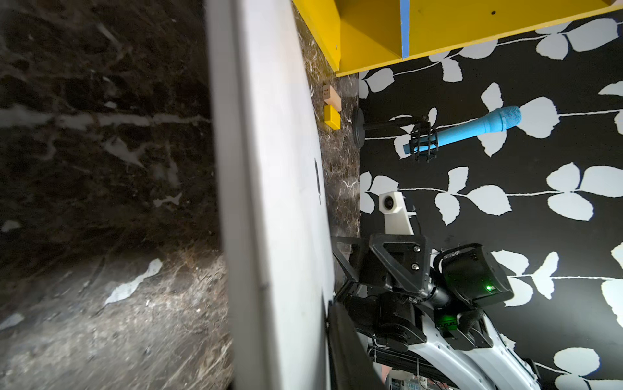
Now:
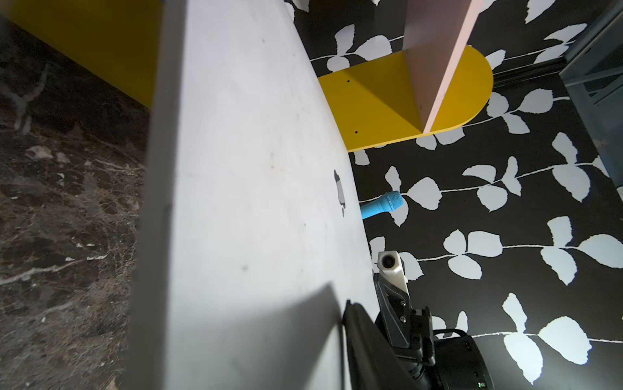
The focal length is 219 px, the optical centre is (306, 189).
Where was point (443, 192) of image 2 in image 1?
[562, 116]
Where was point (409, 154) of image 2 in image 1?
[521, 67]
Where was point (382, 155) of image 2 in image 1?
[479, 69]
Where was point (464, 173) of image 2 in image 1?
[602, 91]
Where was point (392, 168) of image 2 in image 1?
[494, 85]
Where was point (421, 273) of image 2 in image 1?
[508, 209]
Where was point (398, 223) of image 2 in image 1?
[489, 153]
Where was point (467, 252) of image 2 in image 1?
[579, 189]
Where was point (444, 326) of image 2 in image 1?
[526, 263]
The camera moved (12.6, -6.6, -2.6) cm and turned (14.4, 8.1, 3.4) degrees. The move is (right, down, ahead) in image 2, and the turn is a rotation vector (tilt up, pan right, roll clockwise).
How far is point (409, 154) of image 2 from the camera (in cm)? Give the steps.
Match in image 1: (521, 67)
Lens distortion: small, but non-square pixels can throw off triangulation
Depth by eye ≈ 78.9 cm
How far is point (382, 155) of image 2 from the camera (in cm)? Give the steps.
Match in image 1: (479, 69)
Lens distortion: small, but non-square pixels can throw off triangulation
Depth by eye ≈ 81.9 cm
